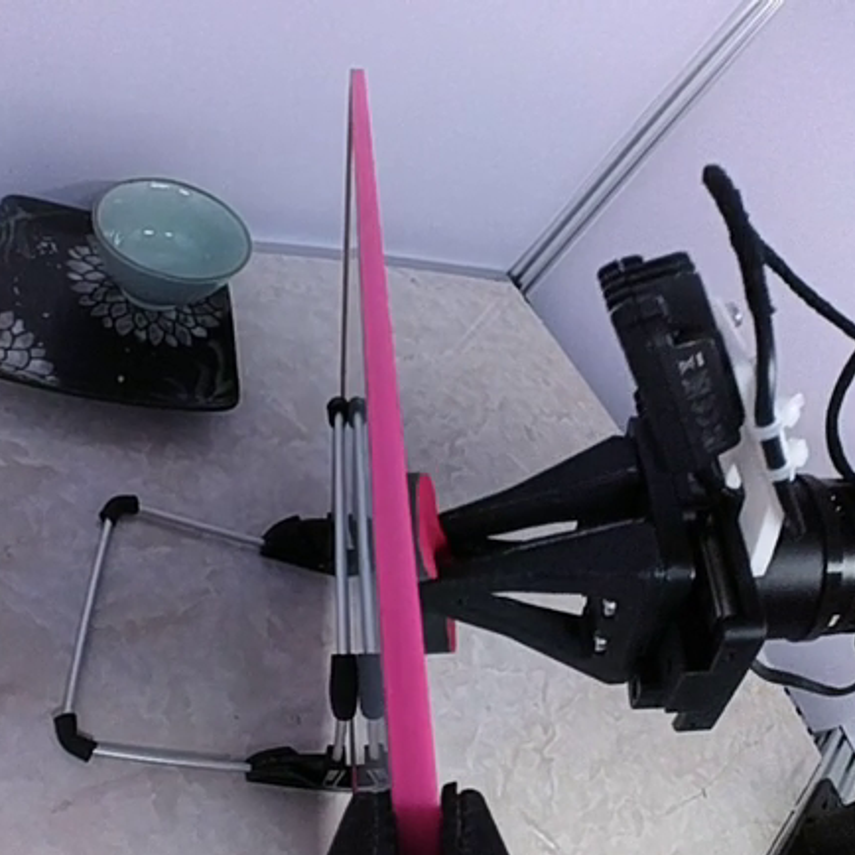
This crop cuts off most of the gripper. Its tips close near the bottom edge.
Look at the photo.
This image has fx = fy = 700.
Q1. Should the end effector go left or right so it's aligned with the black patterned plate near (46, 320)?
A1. Left.

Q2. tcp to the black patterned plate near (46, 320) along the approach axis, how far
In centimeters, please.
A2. 36.6 centimeters.

